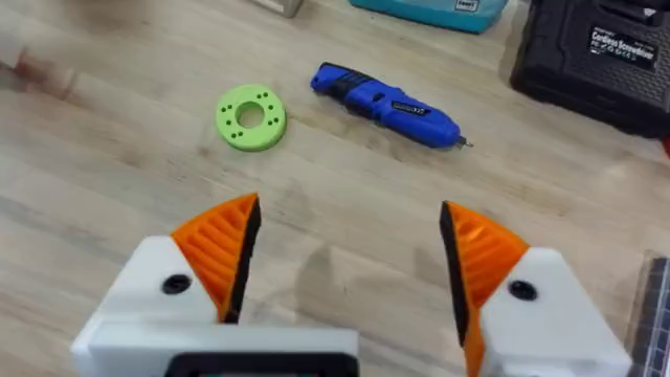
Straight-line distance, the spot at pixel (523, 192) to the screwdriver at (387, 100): 22 cm.
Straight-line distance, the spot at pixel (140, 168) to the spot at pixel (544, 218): 53 cm.
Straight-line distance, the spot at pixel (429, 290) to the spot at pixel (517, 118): 27 cm.
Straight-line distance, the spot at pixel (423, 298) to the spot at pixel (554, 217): 21 cm.
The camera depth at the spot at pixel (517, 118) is 54 cm.
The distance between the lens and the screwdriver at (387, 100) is 49 cm.
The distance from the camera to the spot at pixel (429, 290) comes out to 48 cm.
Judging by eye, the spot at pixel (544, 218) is 51 cm from the camera.
